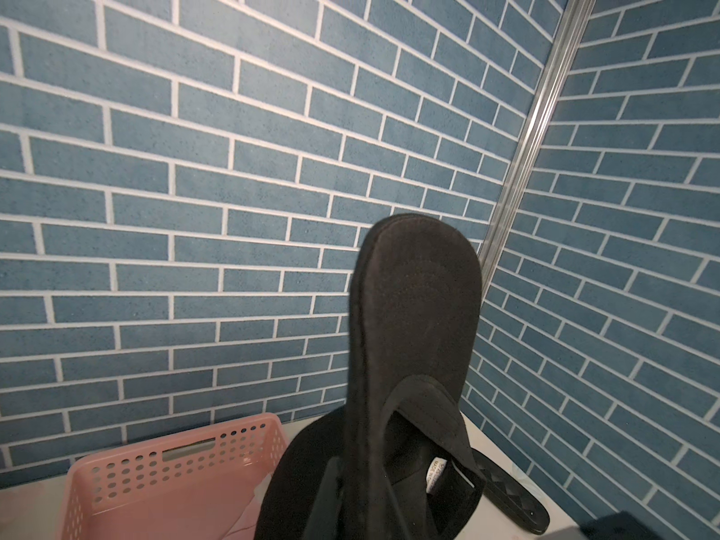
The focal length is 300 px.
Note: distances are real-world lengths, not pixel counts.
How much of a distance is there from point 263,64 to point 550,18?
0.526m

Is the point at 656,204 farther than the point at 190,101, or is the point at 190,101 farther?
the point at 656,204

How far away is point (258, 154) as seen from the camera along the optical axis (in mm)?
408

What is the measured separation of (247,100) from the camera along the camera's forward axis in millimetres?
381

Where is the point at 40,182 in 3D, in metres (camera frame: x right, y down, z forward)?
(-0.328, -0.084, 0.310)

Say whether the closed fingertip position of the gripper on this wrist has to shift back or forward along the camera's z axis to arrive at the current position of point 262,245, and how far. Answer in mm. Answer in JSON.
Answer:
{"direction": "forward", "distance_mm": 361}

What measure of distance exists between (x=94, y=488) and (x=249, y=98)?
49.0 cm

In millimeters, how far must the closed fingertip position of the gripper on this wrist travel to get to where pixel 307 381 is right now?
530

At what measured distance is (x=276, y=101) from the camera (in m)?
0.399

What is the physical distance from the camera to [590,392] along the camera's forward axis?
542 millimetres

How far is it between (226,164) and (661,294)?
2.174ft

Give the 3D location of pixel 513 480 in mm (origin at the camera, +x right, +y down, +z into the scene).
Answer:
(280, 359, 534)

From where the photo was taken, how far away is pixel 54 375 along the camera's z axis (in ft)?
1.212

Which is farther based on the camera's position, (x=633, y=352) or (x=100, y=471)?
(x=633, y=352)

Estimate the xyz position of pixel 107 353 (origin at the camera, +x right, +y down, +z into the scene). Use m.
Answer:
(-0.338, 0.105, 0.393)

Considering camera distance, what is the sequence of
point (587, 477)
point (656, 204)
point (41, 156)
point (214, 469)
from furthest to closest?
point (587, 477)
point (656, 204)
point (214, 469)
point (41, 156)

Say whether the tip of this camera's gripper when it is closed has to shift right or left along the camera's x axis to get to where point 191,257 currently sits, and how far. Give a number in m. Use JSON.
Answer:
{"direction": "left", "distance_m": 0.226}

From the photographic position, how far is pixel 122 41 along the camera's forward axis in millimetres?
309

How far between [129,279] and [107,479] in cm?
23.9

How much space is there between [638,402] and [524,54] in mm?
591

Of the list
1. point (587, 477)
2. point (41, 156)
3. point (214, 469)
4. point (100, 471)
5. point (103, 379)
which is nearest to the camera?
point (41, 156)

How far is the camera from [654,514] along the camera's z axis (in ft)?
1.527

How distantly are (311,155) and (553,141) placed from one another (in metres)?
0.481

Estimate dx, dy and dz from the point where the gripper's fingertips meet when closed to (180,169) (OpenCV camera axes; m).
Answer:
(-0.216, -0.168, 0.276)

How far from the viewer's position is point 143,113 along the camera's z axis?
33.5 centimetres

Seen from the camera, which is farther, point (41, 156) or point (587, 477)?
point (587, 477)

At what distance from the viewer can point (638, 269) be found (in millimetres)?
498
